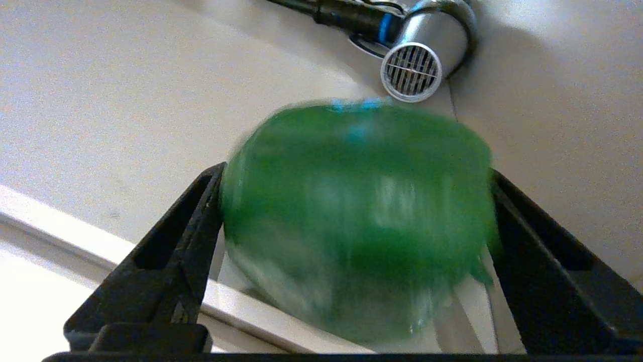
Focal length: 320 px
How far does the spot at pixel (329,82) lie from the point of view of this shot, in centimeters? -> Approx. 29.9 cm
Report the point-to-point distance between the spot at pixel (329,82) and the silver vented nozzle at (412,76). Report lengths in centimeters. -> Approx. 7.4 cm
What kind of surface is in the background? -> Plain, pale grey or off-white panels
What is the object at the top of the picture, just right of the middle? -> It is a silver cylindrical fitting with a slotted, grille-like end.
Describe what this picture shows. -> A blurry green object is held close to the camera, between two black gripper fingers. Behind it are pale, plain surfaces that meet at a seam. A silver cylinder with a slotted end and a black part with a cable lie near the top.
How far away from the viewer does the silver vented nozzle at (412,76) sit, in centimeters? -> Approx. 28.1 cm
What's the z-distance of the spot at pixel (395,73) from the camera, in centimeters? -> Approx. 28.2 cm
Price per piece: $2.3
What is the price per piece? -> $2.3
